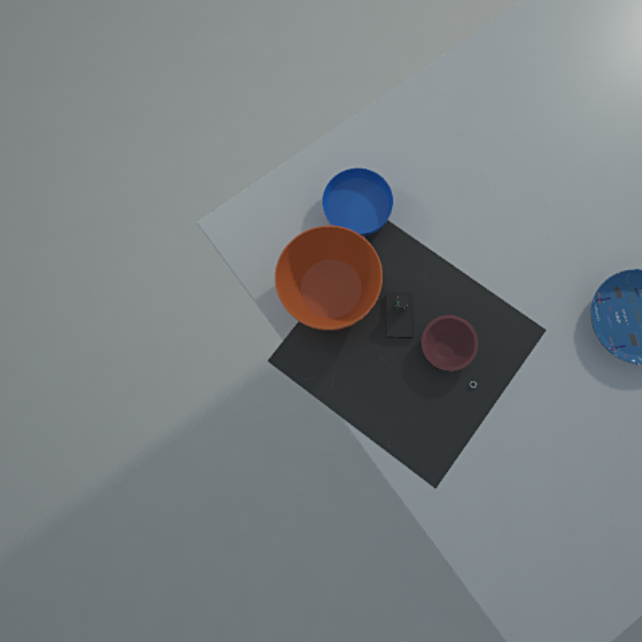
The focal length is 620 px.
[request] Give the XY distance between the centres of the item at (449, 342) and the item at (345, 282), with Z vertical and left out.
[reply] Approximately 19.7 cm.
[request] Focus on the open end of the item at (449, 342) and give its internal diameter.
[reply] Approximately 7.3 cm.
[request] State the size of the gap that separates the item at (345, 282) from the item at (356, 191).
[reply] Approximately 1.8 cm.
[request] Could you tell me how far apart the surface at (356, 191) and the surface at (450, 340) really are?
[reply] Approximately 27.8 cm.
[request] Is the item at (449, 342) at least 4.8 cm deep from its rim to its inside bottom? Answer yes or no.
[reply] No.
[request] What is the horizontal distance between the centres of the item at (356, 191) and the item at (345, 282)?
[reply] Approximately 14.1 cm.
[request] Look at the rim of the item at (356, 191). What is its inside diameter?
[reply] Approximately 10.7 cm.
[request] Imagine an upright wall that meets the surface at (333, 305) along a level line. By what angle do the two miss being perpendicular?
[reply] Approximately 0 degrees.
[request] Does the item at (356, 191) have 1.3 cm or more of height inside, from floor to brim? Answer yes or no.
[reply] Yes.
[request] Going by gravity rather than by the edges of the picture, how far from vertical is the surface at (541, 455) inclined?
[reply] Approximately 90 degrees.
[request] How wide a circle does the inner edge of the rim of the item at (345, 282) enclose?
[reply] Approximately 14.9 cm.
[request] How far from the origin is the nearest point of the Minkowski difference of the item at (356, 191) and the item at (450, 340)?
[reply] Approximately 16.4 cm.
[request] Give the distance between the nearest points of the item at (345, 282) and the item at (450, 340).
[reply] Approximately 8.4 cm.
